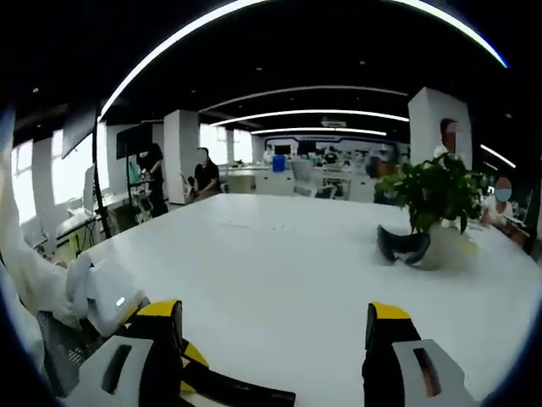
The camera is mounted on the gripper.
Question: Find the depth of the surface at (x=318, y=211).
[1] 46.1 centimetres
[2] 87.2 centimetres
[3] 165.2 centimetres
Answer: [2]

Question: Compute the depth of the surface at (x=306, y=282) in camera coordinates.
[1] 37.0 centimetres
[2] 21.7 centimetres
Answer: [1]

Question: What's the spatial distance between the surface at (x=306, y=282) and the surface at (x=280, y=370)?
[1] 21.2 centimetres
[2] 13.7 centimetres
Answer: [1]

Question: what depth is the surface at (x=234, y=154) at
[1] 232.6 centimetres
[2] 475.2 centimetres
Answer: [2]

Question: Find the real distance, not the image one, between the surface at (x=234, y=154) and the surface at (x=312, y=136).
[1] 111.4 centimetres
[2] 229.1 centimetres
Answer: [2]

